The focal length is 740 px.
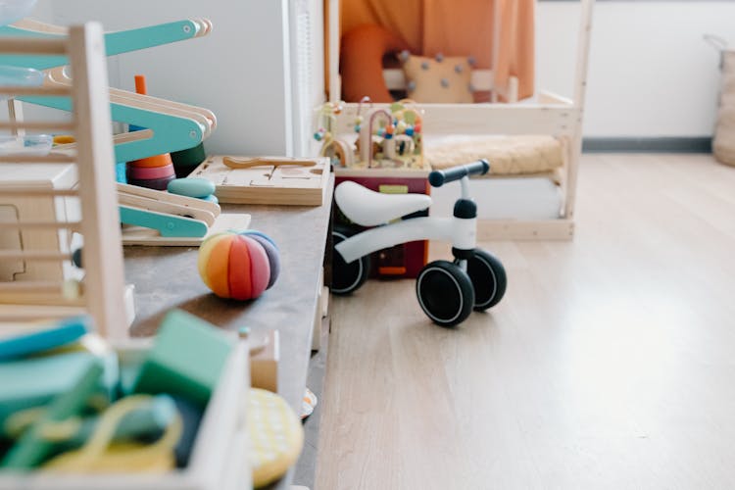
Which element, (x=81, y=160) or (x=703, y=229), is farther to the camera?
(x=703, y=229)

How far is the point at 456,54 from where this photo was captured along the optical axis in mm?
3568

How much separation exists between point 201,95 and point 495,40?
2.25m

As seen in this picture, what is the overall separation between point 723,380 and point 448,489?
802mm

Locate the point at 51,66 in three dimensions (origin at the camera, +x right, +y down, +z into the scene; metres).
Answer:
(-0.43, -0.24, 1.00)

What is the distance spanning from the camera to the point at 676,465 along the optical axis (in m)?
1.40

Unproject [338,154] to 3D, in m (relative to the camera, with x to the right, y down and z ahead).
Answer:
(-0.09, -0.29, 2.35)

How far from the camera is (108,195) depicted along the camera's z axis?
0.54 metres

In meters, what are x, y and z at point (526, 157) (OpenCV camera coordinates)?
(0.58, -0.32, 2.70)

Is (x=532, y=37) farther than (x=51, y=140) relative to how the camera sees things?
Yes

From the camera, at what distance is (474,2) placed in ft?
11.5

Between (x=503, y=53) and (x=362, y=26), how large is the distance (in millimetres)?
676

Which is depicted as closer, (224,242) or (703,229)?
(224,242)

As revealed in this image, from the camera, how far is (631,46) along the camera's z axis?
169 inches

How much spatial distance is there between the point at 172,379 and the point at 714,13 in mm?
4611

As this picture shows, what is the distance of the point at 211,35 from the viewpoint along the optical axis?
62.1 inches

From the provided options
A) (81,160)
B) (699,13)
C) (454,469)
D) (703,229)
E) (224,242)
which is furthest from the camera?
(699,13)

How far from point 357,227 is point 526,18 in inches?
59.6

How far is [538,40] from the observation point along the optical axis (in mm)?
4297

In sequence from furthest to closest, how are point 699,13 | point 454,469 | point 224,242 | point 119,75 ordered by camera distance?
point 699,13 > point 119,75 > point 454,469 > point 224,242

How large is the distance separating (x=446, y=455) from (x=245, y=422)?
1.00 m

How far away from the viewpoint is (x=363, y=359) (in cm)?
179

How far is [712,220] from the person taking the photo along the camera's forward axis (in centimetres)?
299
